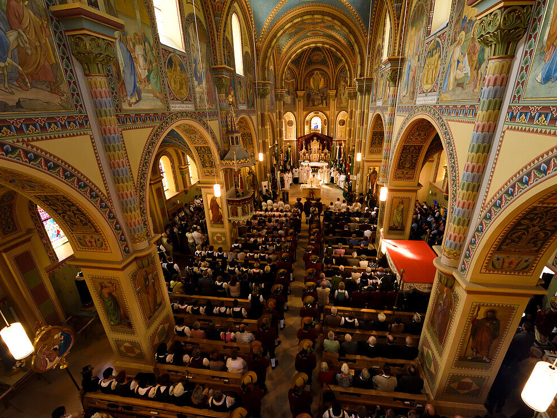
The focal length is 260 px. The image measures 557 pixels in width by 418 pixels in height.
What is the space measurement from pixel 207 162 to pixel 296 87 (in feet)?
83.4

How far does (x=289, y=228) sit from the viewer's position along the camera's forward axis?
560 inches

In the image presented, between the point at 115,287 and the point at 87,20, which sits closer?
the point at 87,20

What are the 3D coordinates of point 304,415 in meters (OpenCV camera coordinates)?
(0.49, 3.88, 4.96)

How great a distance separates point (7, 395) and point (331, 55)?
3480cm

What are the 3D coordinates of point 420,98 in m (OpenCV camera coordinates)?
(4.29, -3.31, 7.79)

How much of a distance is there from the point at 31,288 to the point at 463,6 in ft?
44.0

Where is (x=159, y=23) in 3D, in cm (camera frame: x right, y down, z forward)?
(-386, -602, 873)

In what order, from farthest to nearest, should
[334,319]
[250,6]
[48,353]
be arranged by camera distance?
[250,6]
[334,319]
[48,353]

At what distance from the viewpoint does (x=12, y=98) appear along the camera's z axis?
423 centimetres

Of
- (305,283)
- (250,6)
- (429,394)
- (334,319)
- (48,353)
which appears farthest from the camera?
(250,6)

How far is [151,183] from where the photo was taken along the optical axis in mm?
14003

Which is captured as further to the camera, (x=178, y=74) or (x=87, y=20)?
(x=178, y=74)

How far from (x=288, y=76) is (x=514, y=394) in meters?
32.9

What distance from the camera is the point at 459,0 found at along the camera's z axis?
5.69 meters

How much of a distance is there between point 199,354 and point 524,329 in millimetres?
8345

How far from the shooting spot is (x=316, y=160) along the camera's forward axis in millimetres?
32465

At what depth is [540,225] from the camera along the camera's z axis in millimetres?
4230

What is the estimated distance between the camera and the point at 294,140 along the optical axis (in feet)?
113

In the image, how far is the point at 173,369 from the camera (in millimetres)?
6817

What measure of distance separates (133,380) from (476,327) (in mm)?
7763

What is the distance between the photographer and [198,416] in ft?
18.6
